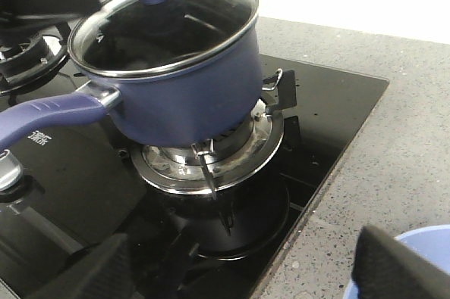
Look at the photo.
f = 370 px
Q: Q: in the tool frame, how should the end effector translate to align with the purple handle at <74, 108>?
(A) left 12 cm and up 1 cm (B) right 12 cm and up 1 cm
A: A
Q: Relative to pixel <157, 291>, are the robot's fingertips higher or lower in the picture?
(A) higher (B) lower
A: A
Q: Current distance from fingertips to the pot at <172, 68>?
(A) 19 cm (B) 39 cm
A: A
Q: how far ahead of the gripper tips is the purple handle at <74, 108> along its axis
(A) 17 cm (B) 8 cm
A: A
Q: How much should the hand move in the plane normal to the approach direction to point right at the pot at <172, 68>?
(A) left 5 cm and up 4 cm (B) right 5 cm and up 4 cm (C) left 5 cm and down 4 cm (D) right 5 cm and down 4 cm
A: A
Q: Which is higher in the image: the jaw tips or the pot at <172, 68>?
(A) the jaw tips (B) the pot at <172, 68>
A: B
